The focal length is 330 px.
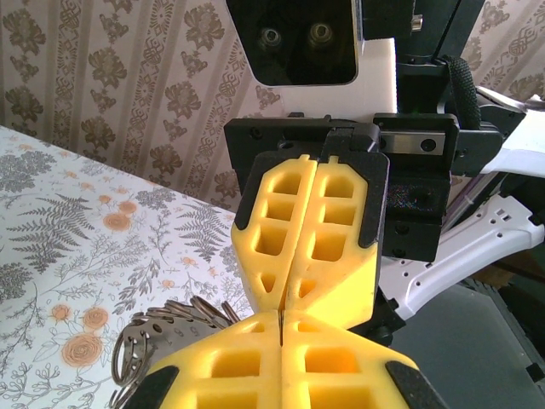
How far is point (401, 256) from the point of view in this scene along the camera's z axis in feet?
0.538

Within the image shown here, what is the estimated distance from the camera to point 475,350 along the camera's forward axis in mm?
662

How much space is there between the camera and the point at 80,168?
1.959 feet

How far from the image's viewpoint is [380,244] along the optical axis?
11.1 cm

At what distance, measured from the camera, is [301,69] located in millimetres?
123

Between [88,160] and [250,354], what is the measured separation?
2.166 ft

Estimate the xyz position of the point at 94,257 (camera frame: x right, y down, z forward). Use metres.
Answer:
(-0.257, 0.075, 0.469)

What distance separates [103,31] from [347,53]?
599 millimetres

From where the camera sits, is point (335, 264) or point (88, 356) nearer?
point (335, 264)

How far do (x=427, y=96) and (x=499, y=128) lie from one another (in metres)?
0.072

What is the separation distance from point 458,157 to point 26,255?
50.4 centimetres

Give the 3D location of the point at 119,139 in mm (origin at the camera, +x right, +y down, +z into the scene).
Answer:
(-317, -134, 672)

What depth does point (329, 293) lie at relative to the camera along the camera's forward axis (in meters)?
0.098

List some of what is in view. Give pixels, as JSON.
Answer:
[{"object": "rings", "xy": [174, 313]}]

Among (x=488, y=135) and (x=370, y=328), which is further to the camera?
(x=370, y=328)

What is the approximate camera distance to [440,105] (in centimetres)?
20.9

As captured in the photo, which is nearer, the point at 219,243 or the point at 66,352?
the point at 66,352

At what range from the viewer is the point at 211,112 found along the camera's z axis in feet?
2.071
